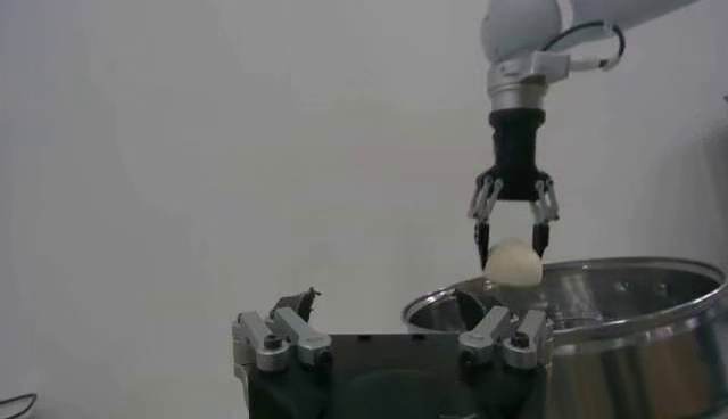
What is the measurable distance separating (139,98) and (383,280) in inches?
20.55

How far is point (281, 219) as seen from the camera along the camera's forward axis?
666 mm

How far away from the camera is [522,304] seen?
480 mm

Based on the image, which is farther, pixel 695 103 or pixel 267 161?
pixel 695 103

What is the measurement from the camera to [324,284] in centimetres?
68.5

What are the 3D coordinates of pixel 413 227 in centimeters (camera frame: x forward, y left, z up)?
(73.2, -9.6, -2.2)

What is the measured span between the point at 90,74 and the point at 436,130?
59.9cm

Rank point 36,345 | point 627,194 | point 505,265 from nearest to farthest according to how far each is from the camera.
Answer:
point 505,265 → point 36,345 → point 627,194

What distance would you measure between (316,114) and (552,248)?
22.61 inches

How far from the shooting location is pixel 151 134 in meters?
0.613

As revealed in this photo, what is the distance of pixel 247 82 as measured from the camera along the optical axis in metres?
0.647

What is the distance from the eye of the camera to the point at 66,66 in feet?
1.906

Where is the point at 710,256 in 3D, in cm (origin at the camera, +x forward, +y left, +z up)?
(91.8, -85.4, -10.1)

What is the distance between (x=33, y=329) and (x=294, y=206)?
0.442 metres

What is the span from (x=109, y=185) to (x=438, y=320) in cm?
54.9

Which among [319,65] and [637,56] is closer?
[319,65]

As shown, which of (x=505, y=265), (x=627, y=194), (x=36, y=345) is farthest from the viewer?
(x=627, y=194)

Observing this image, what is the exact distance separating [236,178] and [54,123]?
28.2 centimetres

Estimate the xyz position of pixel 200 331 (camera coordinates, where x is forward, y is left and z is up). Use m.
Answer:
(0.632, 0.277, -0.196)

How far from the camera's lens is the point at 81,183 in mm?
590

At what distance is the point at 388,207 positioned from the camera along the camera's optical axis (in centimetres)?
71.8

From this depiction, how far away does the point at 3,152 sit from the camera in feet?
1.853

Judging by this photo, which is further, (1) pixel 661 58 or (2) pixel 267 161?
(1) pixel 661 58
